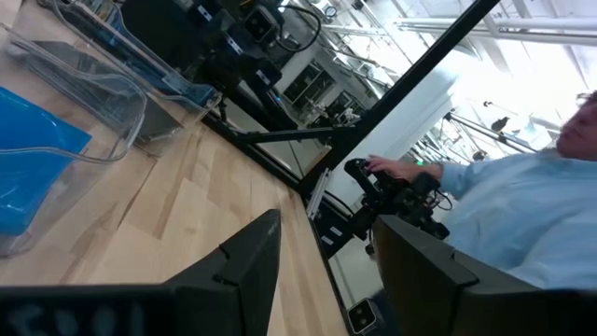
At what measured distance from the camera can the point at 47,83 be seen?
33.6cm

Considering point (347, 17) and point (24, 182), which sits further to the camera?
point (347, 17)

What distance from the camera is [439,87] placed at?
3408 millimetres

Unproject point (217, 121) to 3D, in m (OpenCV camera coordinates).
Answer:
(-0.166, -0.099, 0.603)

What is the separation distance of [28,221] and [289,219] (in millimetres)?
395

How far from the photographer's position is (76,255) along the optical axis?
0.222 meters

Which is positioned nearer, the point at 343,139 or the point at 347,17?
the point at 343,139

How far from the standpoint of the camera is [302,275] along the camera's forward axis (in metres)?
0.447

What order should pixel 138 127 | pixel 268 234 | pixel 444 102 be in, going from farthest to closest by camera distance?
1. pixel 444 102
2. pixel 138 127
3. pixel 268 234

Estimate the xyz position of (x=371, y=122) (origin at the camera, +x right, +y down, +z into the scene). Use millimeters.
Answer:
(164, -114, 703)

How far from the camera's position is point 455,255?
7.1cm

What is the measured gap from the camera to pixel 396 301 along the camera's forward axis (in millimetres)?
87

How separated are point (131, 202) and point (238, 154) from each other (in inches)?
12.50

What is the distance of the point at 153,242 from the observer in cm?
28.5

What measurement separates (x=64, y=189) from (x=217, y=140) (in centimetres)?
34.0

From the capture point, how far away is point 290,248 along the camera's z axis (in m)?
0.480

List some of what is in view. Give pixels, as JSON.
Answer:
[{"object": "light blue sleeve", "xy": [522, 205]}]
